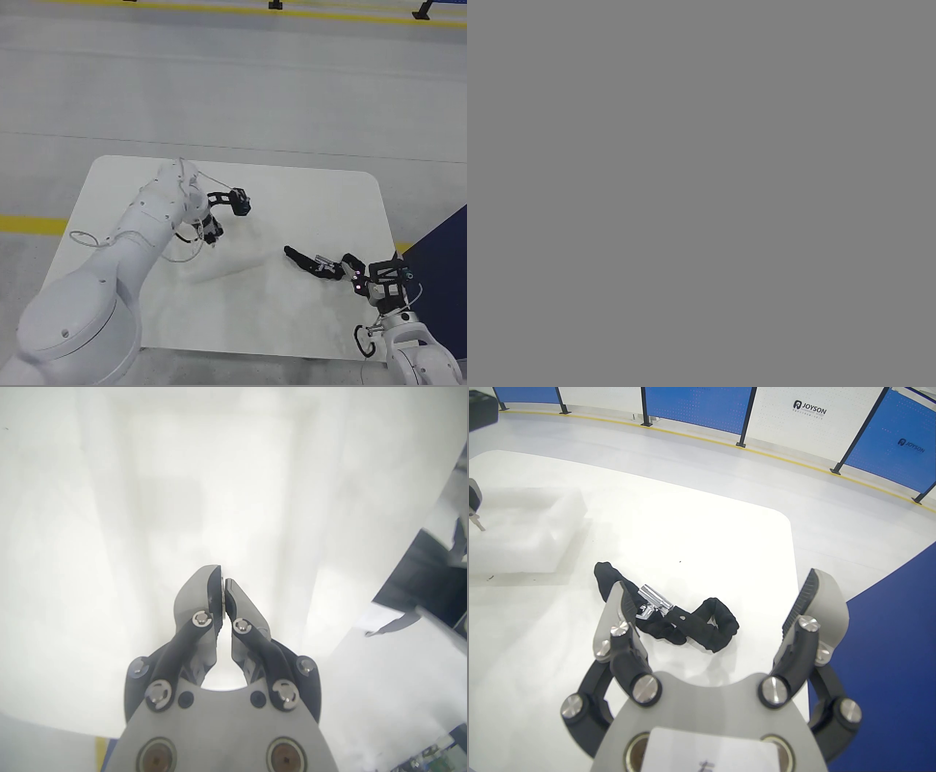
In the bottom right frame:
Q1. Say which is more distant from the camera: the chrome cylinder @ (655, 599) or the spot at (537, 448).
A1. The spot at (537, 448)

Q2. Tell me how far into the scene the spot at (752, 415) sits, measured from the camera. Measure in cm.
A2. 233.8 cm

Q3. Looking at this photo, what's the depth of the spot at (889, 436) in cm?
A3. 206.9 cm

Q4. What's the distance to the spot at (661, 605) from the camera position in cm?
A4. 22.9 cm

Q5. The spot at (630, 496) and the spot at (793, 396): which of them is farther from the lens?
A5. The spot at (793, 396)

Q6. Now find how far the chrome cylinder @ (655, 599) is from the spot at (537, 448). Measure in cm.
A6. 291.9 cm

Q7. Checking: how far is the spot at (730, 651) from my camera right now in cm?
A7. 24.6 cm

